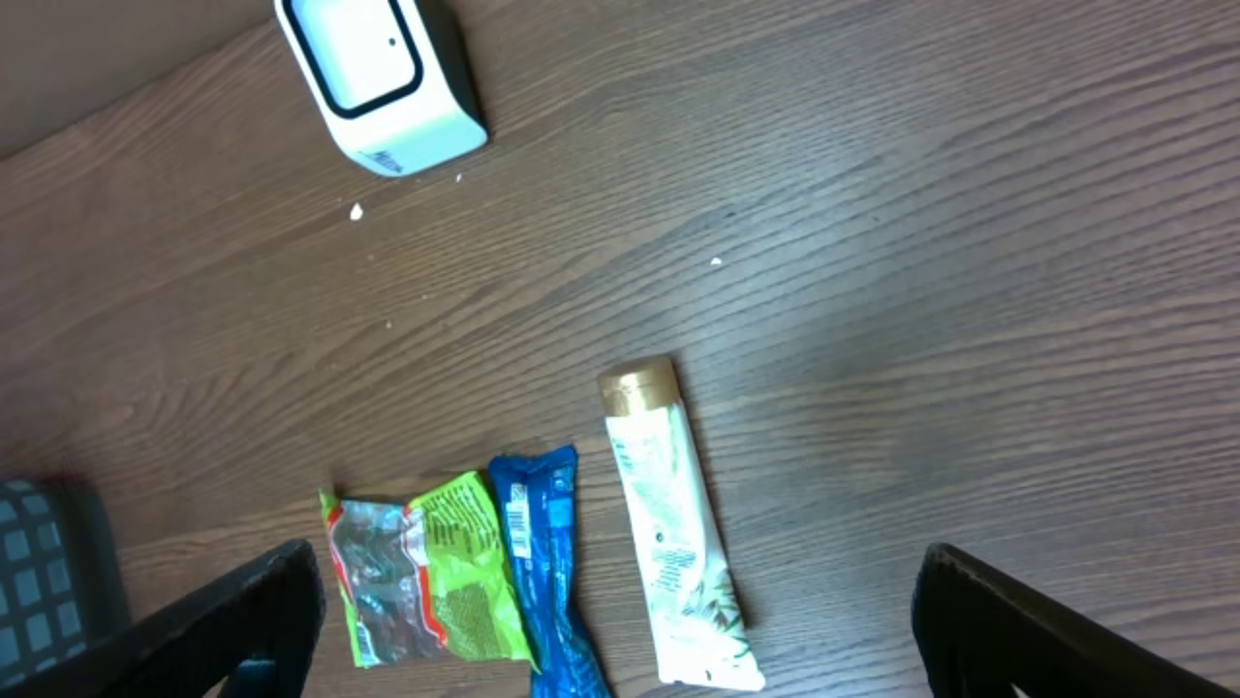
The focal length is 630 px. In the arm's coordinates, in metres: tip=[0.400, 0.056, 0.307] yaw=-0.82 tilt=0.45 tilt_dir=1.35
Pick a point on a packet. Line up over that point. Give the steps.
Packet: pixel (419, 563)
Spot straight below the gripper: (746, 371)
Error right in the picture ≈ -0.231 m
Error up in the picture ≈ -0.148 m
Picture right, in the arm's axes = (cos(yaw), sin(yaw)) = (cos(-0.82), sin(-0.82)) = (0.682, -0.731)
Picture up, in the arm's axes = (-sin(yaw), cos(yaw)) = (0.731, 0.682)
Move = error right * picture right + error up * picture up = -0.231 * (0.682, -0.731) + (-0.148) * (0.731, 0.682) = (-0.266, 0.068) m
New position = tip + move = (0.400, 0.056) + (-0.266, 0.068) = (0.134, 0.124) m
Distance to move = sqrt((-0.266)^2 + 0.068^2) = 0.275 m
Lined up before moving (within 0.02 m)? 0.275 >= 0.02, so no
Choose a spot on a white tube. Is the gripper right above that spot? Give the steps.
White tube: pixel (704, 656)
Spot straight below the gripper: (746, 371)
Error right in the picture ≈ -0.019 m
Error up in the picture ≈ -0.173 m
Picture right, in the arm's axes = (cos(yaw), sin(yaw)) = (cos(-0.82), sin(-0.82)) = (0.682, -0.731)
Picture up, in the arm's axes = (-sin(yaw), cos(yaw)) = (0.731, 0.682)
Move = error right * picture right + error up * picture up = -0.019 * (0.682, -0.731) + (-0.173) * (0.731, 0.682) = (-0.139, -0.104) m
New position = tip + move = (0.400, 0.056) + (-0.139, -0.104) = (0.261, -0.048) m
Distance to move = sqrt((-0.139)^2 + (-0.104)^2) = 0.174 m
Lined up (within 0.02 m)? 0.174 >= 0.02, so no
